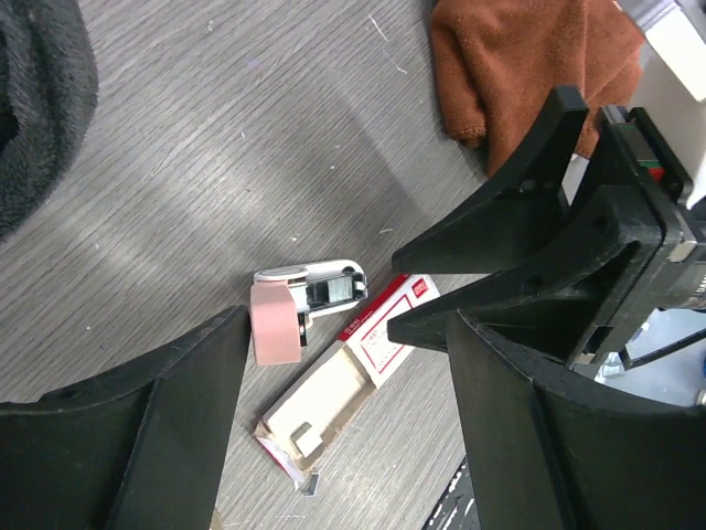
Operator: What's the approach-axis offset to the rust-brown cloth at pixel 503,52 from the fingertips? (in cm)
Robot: 17.8 cm.
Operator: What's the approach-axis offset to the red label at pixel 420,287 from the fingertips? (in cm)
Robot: 7.5 cm.
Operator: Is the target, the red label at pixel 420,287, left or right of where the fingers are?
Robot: Right.
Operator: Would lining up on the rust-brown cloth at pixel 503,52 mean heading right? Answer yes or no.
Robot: Yes.
